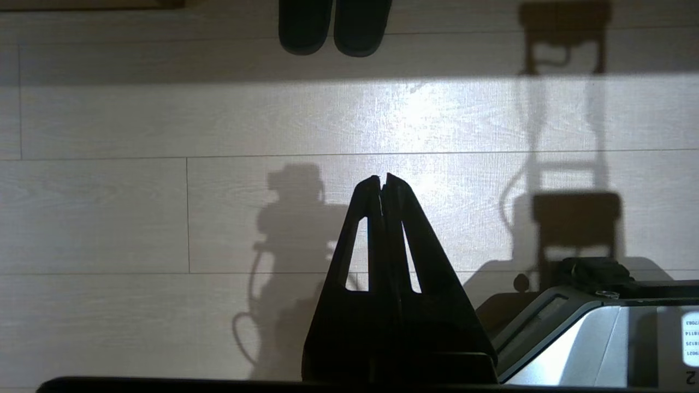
The z-distance from the camera to the surface at (x=396, y=125) is 58.2cm.
The distance between the camera and the surface at (x=179, y=161) comes out to 59.4cm.
As far as I can tell, the surface at (x=652, y=183) is 57.4cm from the camera.
A string stretched from the surface at (x=179, y=161) to the surface at (x=219, y=132) would measure 8.3cm.
From the viewpoint of this photo, the surface at (x=219, y=132) is 59.0cm away.
The surface at (x=652, y=183) and the surface at (x=431, y=138) are 36.4cm apart.
